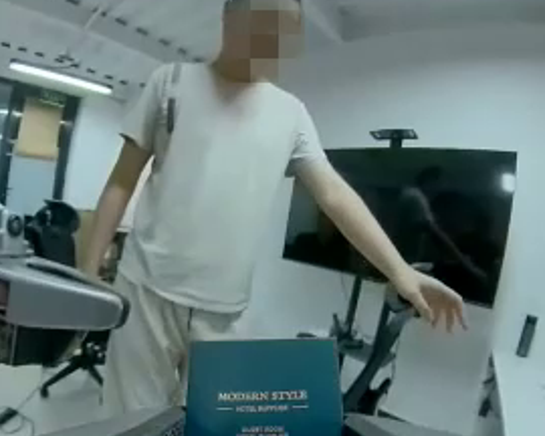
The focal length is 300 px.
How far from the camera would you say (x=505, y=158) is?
190.7 centimetres

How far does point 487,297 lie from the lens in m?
1.761

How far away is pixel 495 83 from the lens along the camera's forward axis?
99.89 inches

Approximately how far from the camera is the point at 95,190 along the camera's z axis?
6.812 meters
